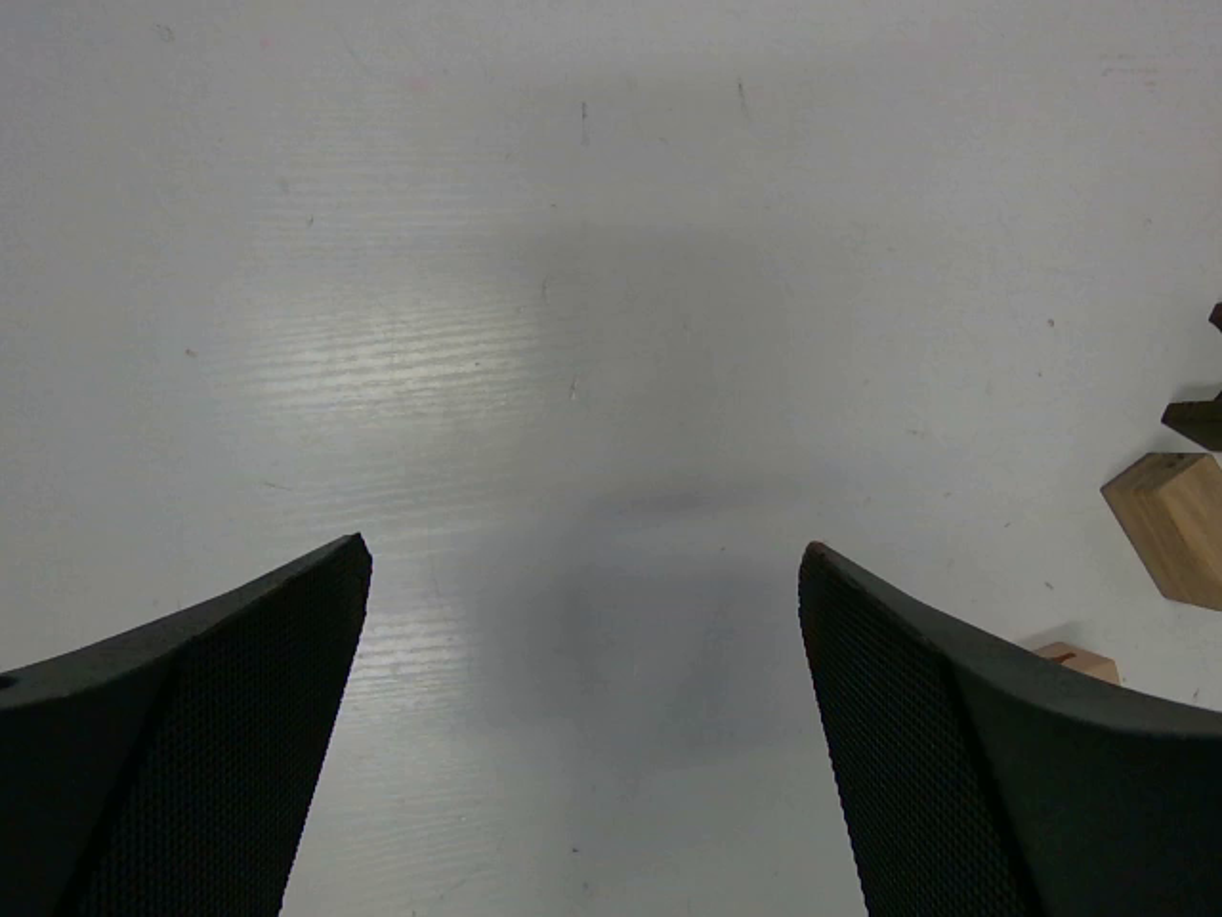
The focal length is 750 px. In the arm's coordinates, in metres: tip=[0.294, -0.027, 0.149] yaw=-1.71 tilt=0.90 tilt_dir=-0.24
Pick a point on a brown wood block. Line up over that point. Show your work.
Brown wood block: pixel (1165, 501)
Where the gripper would land: (551, 512)
Gap right in the picture ≈ 0.243 m
Gap up in the picture ≈ 0.006 m
Picture right, in the arm's axes = (cos(yaw), sin(yaw)) = (cos(-1.71), sin(-1.71)) = (-0.139, -0.990)
Picture up, in the arm's axes = (-sin(yaw), cos(yaw)) = (0.990, -0.139)
Move = gap right × picture right + gap up × picture up = 0.243 × (-0.139, -0.990) + 0.006 × (0.990, -0.139) = (-0.028, -0.241) m
New position = tip + move = (0.294, -0.027) + (-0.028, -0.241) = (0.266, -0.268) m
Distance to move = √((-0.028)² + (-0.241)²) = 0.243 m
Lined up to begin with (within 0.02 m)? 0.243 ≥ 0.02, so no
